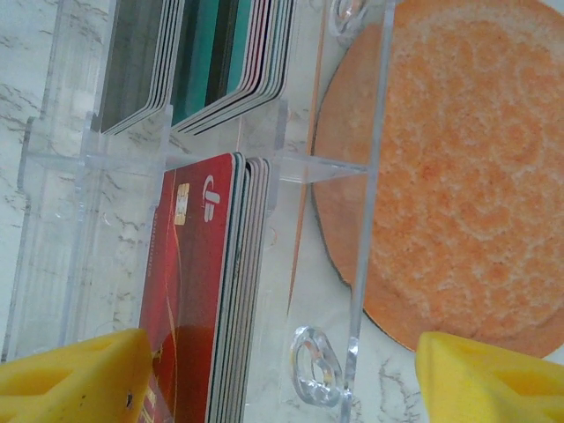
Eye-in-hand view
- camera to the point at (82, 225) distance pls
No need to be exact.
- about 15cm
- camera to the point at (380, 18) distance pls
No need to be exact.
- about 18cm
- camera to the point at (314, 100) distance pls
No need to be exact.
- about 18cm
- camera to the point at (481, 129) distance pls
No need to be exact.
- about 19cm
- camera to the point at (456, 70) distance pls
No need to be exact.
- about 19cm
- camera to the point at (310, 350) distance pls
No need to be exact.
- about 17cm
